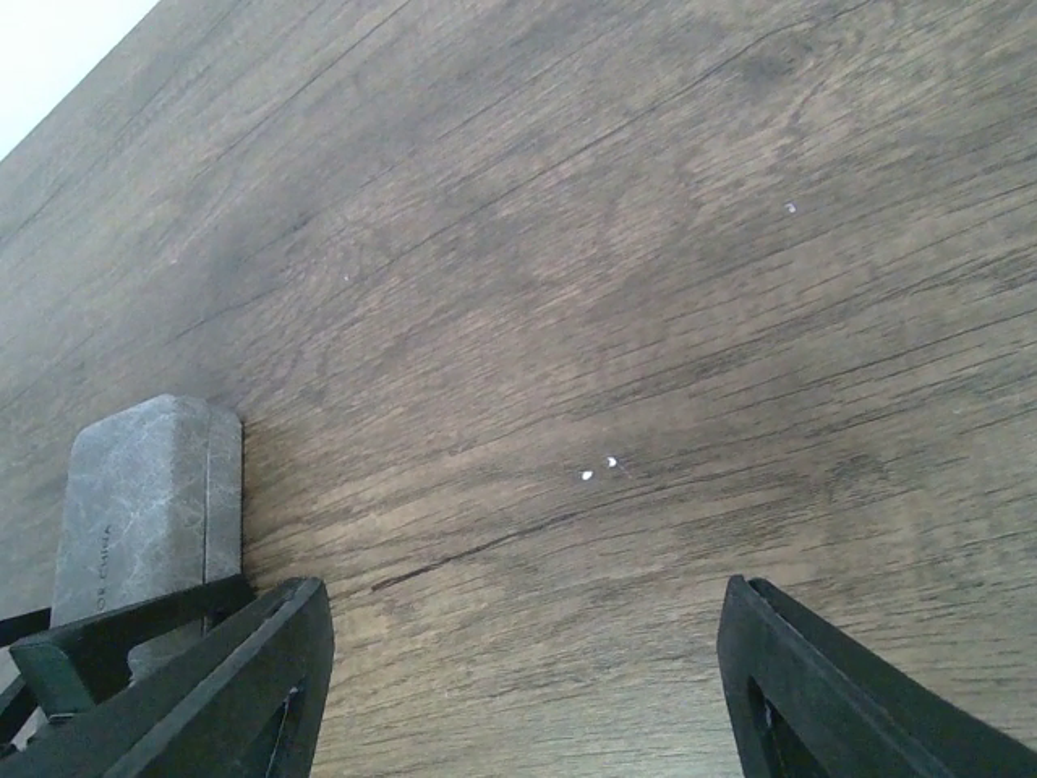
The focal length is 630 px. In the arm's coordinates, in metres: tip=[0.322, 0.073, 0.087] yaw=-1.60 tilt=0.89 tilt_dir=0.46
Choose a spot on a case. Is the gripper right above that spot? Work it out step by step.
Case: pixel (148, 504)
Where the gripper would land: (675, 608)
Error right in the image ≈ -0.172 m
Error up in the image ≈ 0.031 m
Image right, in the arm's axes = (cos(yaw), sin(yaw)) = (cos(-1.60), sin(-1.60)) = (-0.029, -1.000)
Image up, in the arm's axes = (-sin(yaw), cos(yaw)) = (1.000, -0.029)
Move = error right * image right + error up * image up = -0.172 * (-0.029, -1.000) + 0.031 * (1.000, -0.029) = (0.036, 0.171) m
Target = tip + move = (0.322, 0.073) + (0.036, 0.171) = (0.358, 0.244) m
Length of the move = sqrt(0.036^2 + 0.171^2) = 0.175 m
Lined up (within 0.02 m)? 0.175 >= 0.02, so no
